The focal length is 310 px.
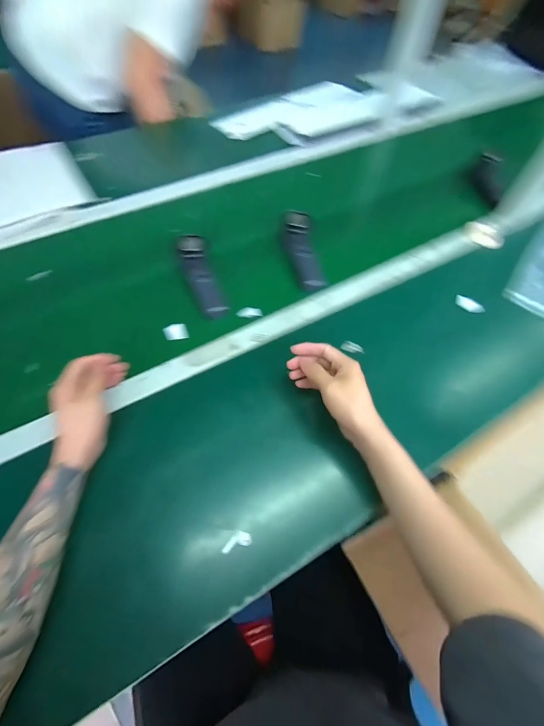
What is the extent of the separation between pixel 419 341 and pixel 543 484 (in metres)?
0.397

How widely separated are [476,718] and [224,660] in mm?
477

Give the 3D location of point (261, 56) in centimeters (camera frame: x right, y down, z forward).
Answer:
(-6.5, -183.6, 190.8)

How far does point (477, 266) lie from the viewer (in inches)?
28.99

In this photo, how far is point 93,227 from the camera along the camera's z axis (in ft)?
2.126

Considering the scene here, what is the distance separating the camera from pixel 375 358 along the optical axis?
0.910 meters

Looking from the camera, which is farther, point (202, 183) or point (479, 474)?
point (202, 183)

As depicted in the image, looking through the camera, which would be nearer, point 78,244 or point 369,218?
point 78,244

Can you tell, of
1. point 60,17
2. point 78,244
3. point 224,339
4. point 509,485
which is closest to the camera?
point 224,339

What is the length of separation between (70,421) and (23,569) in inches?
6.12

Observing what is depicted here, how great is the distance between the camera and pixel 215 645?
0.552 metres

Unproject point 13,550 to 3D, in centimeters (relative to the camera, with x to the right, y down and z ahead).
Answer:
(-26.9, 19.5, 32.0)

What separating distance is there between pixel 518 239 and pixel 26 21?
1251mm

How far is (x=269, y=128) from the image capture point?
2.851 feet

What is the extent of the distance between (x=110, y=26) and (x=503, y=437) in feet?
4.390

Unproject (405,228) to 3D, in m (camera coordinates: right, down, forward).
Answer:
(0.384, -0.385, 0.910)

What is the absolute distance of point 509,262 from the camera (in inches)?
27.00

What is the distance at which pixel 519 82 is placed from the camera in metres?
0.995

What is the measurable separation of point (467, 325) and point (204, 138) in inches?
33.38

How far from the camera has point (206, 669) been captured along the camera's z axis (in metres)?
0.530

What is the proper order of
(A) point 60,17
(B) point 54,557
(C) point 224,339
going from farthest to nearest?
(A) point 60,17
(C) point 224,339
(B) point 54,557

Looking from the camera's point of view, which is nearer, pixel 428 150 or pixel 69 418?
pixel 69 418

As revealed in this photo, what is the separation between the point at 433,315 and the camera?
810mm
